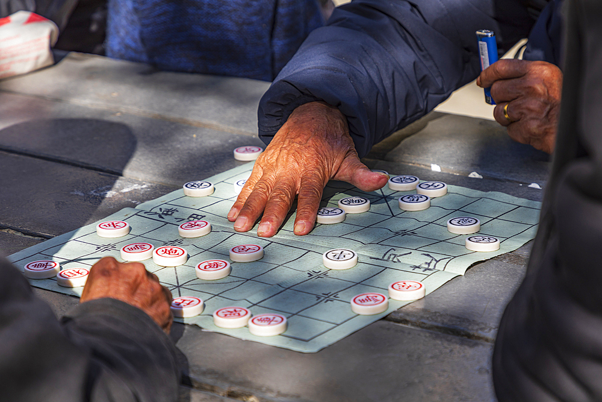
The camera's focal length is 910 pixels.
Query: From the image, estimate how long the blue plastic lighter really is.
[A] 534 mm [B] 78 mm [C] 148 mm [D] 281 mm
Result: B
